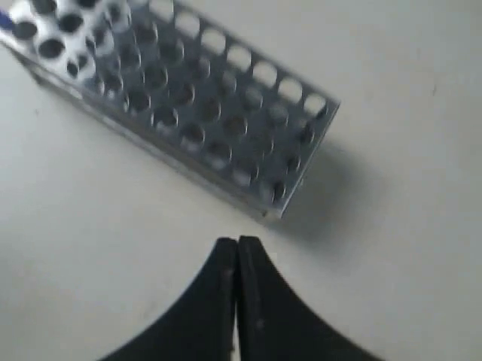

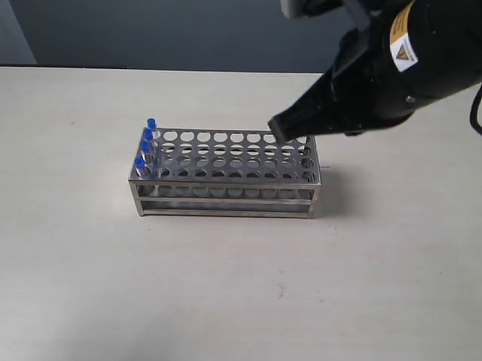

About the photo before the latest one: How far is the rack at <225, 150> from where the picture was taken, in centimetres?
31.6 cm
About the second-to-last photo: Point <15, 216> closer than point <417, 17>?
yes
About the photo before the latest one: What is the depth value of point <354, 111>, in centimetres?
43.8 cm
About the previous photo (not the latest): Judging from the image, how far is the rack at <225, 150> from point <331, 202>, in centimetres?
15.6 cm
